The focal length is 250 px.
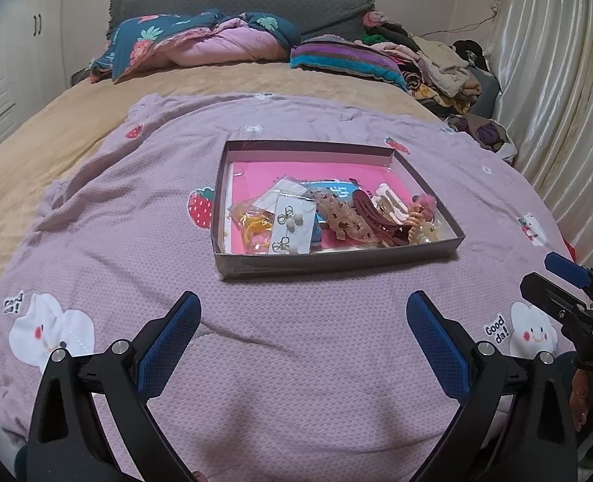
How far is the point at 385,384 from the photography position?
192 mm

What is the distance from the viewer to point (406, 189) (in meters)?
0.400

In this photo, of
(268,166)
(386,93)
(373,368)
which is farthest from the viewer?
(386,93)

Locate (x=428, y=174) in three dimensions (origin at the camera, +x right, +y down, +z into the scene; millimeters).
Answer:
(259, -128, 437)

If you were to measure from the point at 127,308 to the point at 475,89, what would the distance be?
2.185 m

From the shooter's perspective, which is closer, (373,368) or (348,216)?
(373,368)

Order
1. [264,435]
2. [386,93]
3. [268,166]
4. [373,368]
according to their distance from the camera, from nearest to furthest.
[264,435], [373,368], [268,166], [386,93]

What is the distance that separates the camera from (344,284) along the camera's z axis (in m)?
0.258

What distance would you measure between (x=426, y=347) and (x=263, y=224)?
219 mm

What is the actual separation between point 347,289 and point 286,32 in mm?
1320

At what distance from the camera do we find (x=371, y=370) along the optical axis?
0.200 meters

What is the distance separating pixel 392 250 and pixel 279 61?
4.244ft

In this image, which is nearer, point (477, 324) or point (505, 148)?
point (477, 324)

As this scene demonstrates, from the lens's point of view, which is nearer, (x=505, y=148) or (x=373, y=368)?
(x=373, y=368)

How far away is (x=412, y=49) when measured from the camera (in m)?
1.317

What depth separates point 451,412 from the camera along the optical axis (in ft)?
0.556

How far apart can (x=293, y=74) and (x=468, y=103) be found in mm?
1445

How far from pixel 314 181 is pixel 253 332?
24.6 cm

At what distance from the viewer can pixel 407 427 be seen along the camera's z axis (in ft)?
0.536

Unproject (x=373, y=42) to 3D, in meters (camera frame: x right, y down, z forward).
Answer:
(0.539, -1.394, 1.329)

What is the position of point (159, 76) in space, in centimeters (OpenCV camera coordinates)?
(-61.6, -71.4, 82.9)

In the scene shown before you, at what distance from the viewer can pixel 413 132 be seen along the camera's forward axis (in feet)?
1.932

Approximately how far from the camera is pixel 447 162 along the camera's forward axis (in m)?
0.489
